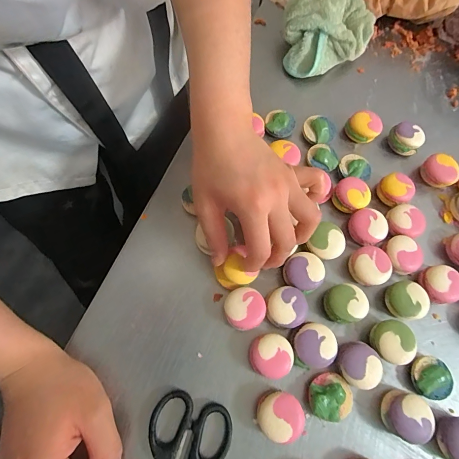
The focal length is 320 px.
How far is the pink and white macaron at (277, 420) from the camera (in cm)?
27.0
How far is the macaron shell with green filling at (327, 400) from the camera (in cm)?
27.9
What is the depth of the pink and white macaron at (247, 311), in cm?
30.1
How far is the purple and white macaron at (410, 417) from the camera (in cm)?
27.5
